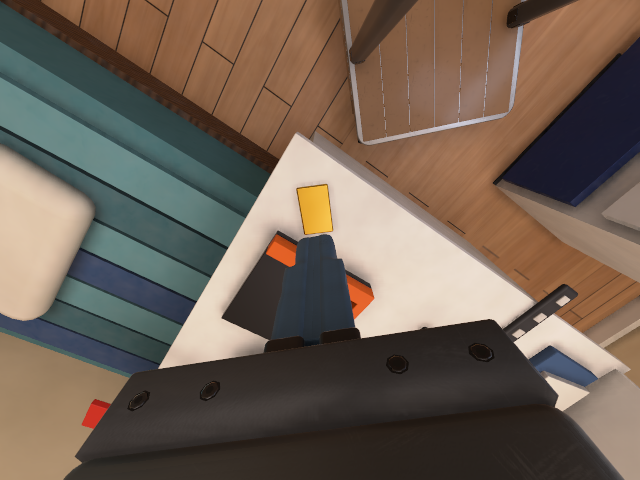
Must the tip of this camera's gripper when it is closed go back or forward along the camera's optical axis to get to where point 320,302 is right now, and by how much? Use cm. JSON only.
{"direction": "back", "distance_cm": 5.9}

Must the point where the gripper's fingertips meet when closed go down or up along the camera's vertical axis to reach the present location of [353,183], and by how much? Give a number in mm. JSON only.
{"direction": "up", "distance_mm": 106}

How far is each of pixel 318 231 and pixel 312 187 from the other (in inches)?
3.25

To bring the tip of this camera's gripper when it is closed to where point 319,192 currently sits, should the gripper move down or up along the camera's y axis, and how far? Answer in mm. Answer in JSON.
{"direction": "up", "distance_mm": 91}

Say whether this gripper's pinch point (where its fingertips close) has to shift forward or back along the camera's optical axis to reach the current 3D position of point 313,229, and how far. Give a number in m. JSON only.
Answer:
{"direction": "forward", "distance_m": 0.319}

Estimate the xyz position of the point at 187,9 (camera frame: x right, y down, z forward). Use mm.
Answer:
(-475, -827, 925)

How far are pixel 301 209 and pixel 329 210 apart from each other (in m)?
0.049

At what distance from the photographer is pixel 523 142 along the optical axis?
1130mm

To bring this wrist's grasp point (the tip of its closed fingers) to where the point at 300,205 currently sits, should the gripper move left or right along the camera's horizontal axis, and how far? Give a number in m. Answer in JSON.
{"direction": "left", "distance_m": 0.034}

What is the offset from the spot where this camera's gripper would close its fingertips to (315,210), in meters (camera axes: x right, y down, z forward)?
(-0.007, -0.062, 0.302)

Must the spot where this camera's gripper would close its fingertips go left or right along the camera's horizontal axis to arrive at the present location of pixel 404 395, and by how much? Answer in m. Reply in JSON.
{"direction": "right", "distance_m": 0.017}

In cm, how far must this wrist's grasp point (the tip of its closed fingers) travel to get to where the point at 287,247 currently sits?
29.8

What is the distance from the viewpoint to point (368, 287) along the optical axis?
512 mm

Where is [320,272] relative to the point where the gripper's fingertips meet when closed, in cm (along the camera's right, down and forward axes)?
(0.1, 0.4, -4.2)

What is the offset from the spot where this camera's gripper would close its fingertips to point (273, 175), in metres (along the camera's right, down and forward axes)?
(-0.078, -0.118, 0.281)

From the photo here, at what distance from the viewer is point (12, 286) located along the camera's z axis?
70.2 cm

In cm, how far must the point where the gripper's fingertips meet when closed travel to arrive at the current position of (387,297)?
43.6

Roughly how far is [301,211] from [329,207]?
0.164 ft

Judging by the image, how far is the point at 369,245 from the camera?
494mm

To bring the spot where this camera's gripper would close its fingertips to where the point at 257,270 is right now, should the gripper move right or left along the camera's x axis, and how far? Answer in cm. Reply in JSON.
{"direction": "left", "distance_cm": 12.0}
